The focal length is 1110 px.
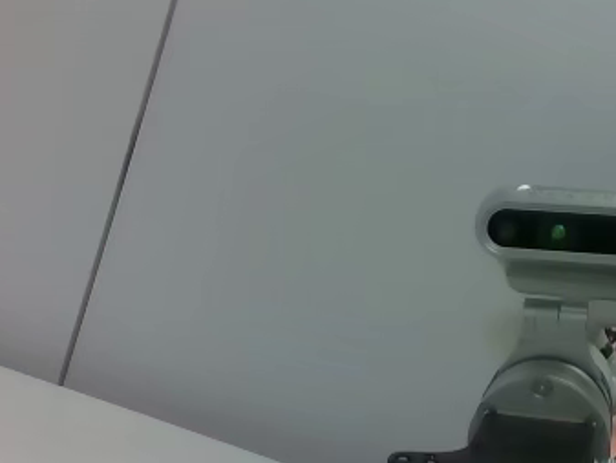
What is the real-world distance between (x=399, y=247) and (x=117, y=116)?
0.240 meters

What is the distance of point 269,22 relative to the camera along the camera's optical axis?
0.858 meters

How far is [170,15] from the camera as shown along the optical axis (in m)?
0.866

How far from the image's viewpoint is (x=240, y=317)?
867mm

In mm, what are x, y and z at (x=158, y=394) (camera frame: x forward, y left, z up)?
(875, 118, -128)

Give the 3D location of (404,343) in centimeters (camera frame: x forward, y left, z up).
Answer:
(85.3, -7.5, -8.6)

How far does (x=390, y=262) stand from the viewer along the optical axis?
2.799 ft

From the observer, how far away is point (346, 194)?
855mm

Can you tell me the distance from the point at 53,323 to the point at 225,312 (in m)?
0.136

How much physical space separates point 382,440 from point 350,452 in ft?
0.091

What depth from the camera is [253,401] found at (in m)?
0.867

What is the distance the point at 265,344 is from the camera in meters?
0.865

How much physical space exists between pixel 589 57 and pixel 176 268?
0.353 metres

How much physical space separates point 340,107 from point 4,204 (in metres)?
0.274

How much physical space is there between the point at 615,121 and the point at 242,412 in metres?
0.362

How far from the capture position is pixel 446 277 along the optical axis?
0.848 m

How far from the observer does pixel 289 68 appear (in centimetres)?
85.7

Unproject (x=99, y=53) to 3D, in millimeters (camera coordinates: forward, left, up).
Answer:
(874, 160, 136)
